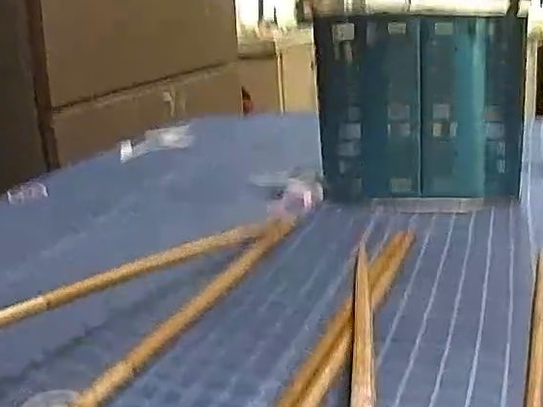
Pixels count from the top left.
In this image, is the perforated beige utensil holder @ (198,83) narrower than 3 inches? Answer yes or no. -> I don't see a perforated beige utensil holder.
